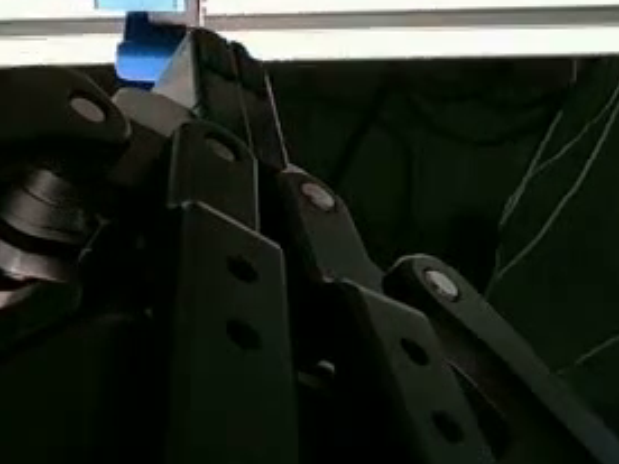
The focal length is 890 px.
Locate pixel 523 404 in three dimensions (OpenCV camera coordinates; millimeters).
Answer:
(25, 21, 115)

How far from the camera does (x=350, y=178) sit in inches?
56.71

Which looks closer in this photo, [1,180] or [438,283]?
[1,180]

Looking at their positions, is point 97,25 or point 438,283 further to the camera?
point 97,25

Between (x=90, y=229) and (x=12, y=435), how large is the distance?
46mm

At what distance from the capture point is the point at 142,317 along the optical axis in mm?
92

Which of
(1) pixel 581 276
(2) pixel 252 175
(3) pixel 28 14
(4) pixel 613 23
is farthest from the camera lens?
(1) pixel 581 276

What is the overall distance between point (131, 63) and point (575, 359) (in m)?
1.658

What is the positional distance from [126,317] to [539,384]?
55 mm

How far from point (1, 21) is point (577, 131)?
1217mm

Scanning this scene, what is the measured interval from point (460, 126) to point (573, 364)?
1.909 ft

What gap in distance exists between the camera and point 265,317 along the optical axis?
91 millimetres

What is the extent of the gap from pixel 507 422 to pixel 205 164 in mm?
49

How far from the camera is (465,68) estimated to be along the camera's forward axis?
135.4cm

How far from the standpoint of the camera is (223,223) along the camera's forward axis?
0.102 meters

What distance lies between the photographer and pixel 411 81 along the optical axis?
4.442ft

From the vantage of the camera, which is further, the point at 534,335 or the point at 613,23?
the point at 534,335

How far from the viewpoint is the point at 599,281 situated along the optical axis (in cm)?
164.0

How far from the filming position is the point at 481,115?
1407mm

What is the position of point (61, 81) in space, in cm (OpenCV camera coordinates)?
(-3.3, -2.0, 11.4)

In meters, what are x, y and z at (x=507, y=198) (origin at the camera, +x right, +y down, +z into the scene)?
(0.313, -0.057, 1.508)

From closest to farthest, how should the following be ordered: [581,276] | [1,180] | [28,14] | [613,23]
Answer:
[1,180], [28,14], [613,23], [581,276]

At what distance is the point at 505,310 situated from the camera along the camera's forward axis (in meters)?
1.655
